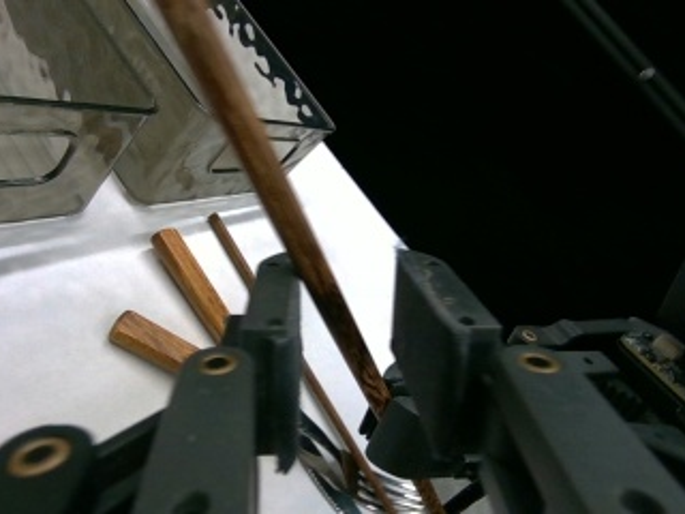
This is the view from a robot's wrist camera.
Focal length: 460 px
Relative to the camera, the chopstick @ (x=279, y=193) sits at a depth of 81 mm.
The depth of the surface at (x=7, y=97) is 142 mm.
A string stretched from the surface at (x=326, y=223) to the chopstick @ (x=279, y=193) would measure 341 mm.
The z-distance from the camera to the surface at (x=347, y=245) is 426 mm.
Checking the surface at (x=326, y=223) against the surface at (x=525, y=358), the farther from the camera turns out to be the surface at (x=326, y=223).
